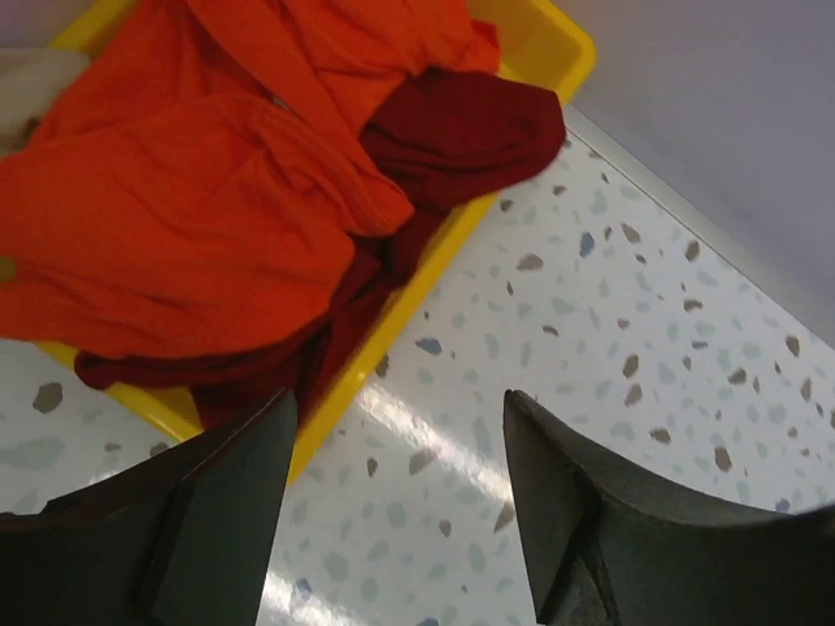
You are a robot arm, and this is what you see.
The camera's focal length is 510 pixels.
1. To drag the yellow tray at (546, 52) toward the centre of the photo, which way should it be pulled, left or right?
left
2. Suppose someone pokes the yellow tray at (546, 52) so it slides right in the picture; does it go away from the centre or toward the centre of the frame?
away from the centre
